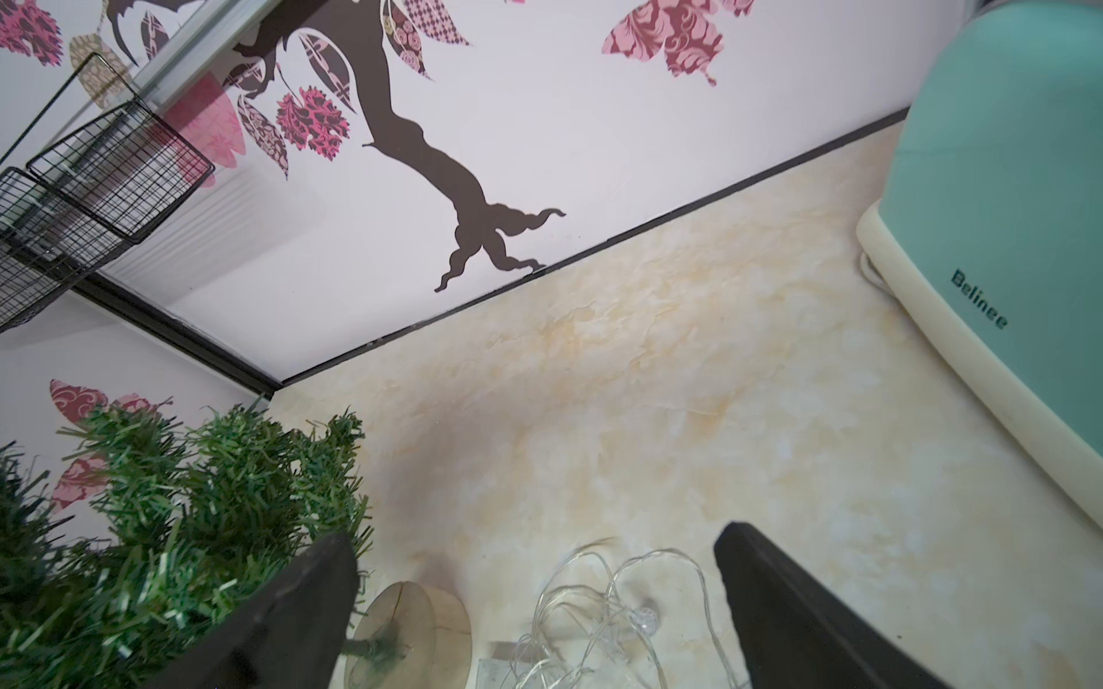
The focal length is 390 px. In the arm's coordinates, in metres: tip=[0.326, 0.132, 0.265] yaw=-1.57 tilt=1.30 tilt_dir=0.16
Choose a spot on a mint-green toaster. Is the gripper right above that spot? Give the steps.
Mint-green toaster: pixel (982, 231)
Spot straight below the gripper: (728, 679)
Offset right in the picture ≈ 0.228 m
Offset up in the picture ≈ 0.183 m
Picture right, in the arm's axes = (cos(yaw), sin(yaw)) = (cos(-1.57), sin(-1.57)) = (0.001, -1.000)
Picture up, in the arm's axes = (-sin(yaw), cos(yaw)) = (1.000, 0.001)
Move = offset right × picture right + offset up × picture up = 0.228 × (0.001, -1.000) + 0.183 × (1.000, 0.001) = (0.183, -0.228) m
Goal = tip + move = (0.326, 0.132) + (0.183, -0.228) = (0.509, -0.096) m
Length of the move = √(0.183² + (-0.228)²) = 0.292 m
Lined up (within 0.02 m)? 0.292 ≥ 0.02, so no
